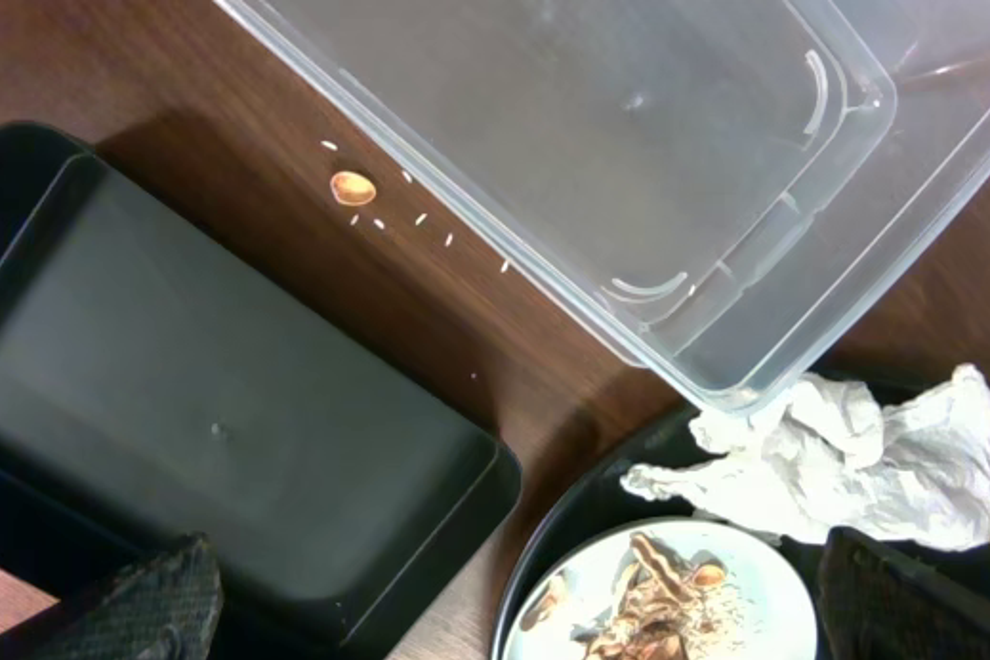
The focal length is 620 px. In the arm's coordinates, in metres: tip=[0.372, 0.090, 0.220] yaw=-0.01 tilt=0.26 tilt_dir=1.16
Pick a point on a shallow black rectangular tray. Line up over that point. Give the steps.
Shallow black rectangular tray: pixel (147, 407)
Where the gripper would land: (477, 314)
Offset right in the picture ~ -0.168 m
Offset up in the picture ~ -0.047 m
Picture right, in the arm's axes = (cos(yaw), sin(yaw)) = (cos(-0.01), sin(-0.01)) = (1.000, -0.010)
Picture up, in the arm's axes = (-sin(yaw), cos(yaw)) = (0.010, 1.000)
Move = offset right * picture right + offset up * picture up = -0.168 * (1.000, -0.010) + (-0.047) * (0.010, 1.000) = (-0.168, -0.045) m
Goal = tip + move = (0.372, 0.090) + (-0.168, -0.045) = (0.204, 0.045) m
Distance to move = sqrt((-0.168)**2 + (-0.045)**2) = 0.174 m
Lined up before the move (within 0.02 m)? 0.174 >= 0.02, so no
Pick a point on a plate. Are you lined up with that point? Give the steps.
Plate: pixel (775, 636)
Where the gripper would land: (477, 314)
Offset right in the picture ~ 0.175 m
Offset up in the picture ~ -0.192 m
Picture right, in the arm's axes = (cos(yaw), sin(yaw)) = (cos(-0.01), sin(-0.01)) = (1.000, -0.010)
Picture up, in the arm's axes = (-sin(yaw), cos(yaw)) = (0.010, 1.000)
Move = offset right * picture right + offset up * picture up = 0.175 * (1.000, -0.010) + (-0.192) * (0.010, 1.000) = (0.173, -0.194) m
Goal = tip + move = (0.372, 0.090) + (0.173, -0.194) = (0.545, -0.104) m
Distance to move = sqrt(0.173**2 + (-0.194)**2) = 0.260 m
Lined up (within 0.02 m)? 0.260 >= 0.02, so no
